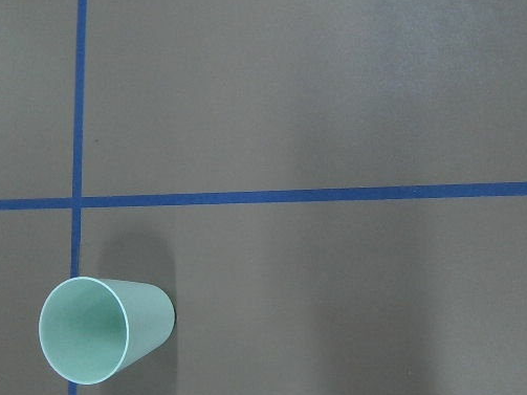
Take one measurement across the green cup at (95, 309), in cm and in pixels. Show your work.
Real size ~ 7.5 cm
Edges: (76, 277), (129, 364)
Apparent size = sqrt((129 - 76)**2 + (364 - 277)**2) = 102 px
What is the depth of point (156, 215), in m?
0.435
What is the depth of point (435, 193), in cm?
37.9
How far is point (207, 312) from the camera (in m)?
0.420
